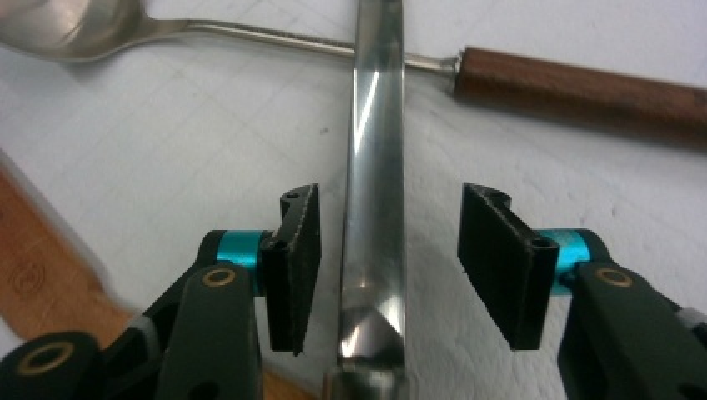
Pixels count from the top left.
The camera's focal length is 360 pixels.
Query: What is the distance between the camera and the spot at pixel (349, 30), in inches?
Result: Somewhere near 5.6 in.
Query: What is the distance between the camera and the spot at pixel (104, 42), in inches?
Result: Somewhere near 5.5 in.
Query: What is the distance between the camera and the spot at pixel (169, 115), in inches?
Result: Somewhere near 5.3 in.
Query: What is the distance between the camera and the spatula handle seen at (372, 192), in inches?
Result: Somewhere near 3.6 in.
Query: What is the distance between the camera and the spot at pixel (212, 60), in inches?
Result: Somewhere near 5.6 in.
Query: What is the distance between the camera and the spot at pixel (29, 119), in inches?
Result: Somewhere near 5.5 in.
